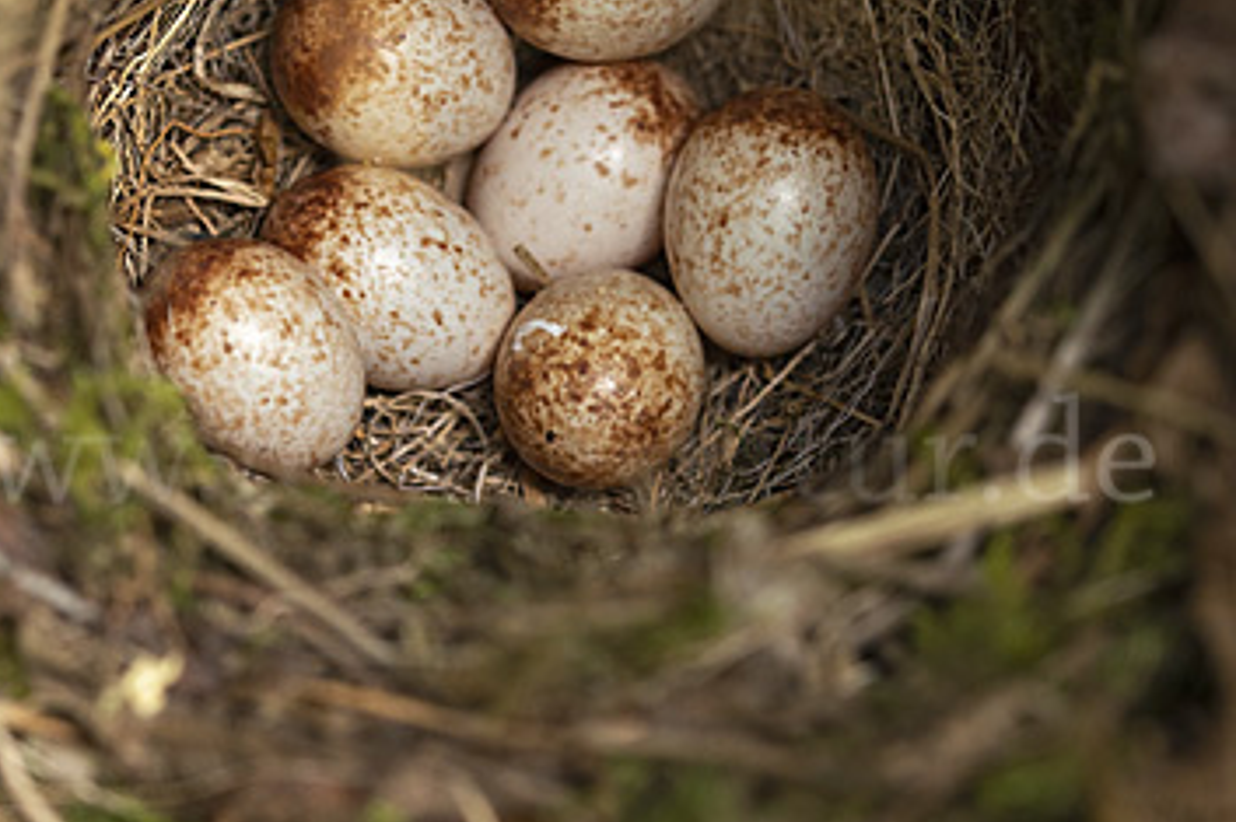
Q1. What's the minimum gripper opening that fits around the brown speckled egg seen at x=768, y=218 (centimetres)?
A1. 1.3 centimetres

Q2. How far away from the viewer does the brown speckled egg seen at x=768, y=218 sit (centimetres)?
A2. 16.7 centimetres

